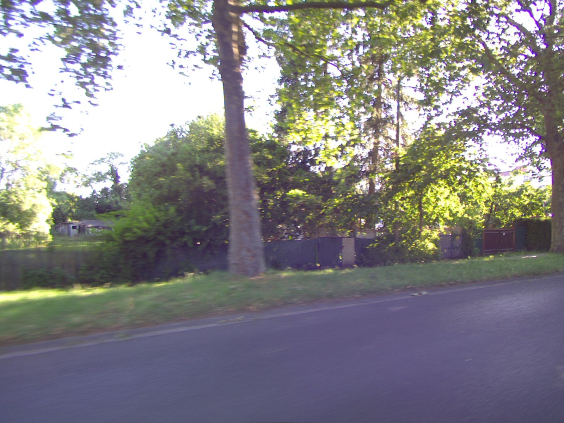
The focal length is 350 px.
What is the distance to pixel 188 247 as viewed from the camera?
12.8m

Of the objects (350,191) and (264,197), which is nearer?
(264,197)

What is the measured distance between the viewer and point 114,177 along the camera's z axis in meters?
53.4

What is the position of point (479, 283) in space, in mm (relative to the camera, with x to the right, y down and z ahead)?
(4608, 1613, 8021)

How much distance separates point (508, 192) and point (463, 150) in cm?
1587

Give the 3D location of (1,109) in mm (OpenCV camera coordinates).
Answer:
(-27485, -9589, 34318)

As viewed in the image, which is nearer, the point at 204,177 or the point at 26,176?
the point at 204,177

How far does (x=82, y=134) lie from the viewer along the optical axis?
851 cm

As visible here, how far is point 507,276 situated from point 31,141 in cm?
4141

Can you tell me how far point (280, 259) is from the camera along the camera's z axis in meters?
15.4

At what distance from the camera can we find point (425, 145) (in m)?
15.0

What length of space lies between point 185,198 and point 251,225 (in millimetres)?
5717

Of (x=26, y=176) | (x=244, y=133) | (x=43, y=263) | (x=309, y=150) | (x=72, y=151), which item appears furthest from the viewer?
(x=26, y=176)

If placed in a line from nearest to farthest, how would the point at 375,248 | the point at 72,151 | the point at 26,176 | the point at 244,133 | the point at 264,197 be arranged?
the point at 244,133 → the point at 72,151 → the point at 264,197 → the point at 375,248 → the point at 26,176

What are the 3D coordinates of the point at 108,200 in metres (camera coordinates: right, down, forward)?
(-25.02, -1.57, 50.33)

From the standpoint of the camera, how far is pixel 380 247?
17106mm

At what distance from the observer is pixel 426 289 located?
7171mm

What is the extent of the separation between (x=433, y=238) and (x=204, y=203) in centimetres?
1353

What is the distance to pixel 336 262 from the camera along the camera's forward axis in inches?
663

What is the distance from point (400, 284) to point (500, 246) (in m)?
22.0

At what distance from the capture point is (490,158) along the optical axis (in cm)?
1870

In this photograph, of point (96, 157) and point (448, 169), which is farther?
point (96, 157)

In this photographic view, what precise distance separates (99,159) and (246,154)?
5257 centimetres
